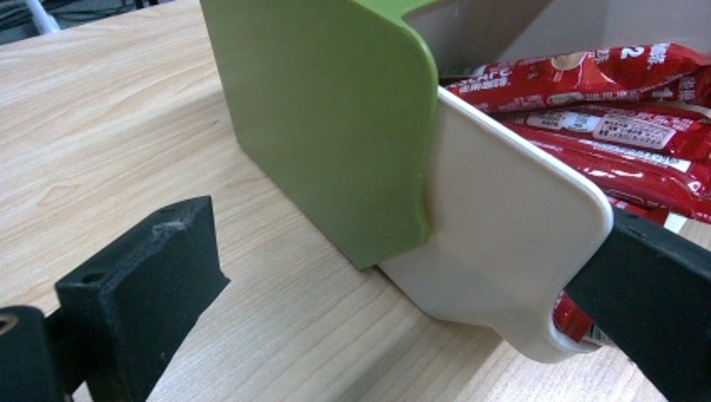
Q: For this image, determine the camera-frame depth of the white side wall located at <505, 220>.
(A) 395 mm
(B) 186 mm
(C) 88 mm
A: (C)
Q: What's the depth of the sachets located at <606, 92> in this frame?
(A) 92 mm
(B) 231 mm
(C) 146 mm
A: (C)
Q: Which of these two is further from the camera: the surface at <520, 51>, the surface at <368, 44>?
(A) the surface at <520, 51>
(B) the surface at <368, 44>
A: (A)
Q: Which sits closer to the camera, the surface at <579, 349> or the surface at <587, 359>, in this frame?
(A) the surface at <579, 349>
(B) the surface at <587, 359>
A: (A)
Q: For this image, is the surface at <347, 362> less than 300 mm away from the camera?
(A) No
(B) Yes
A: (B)
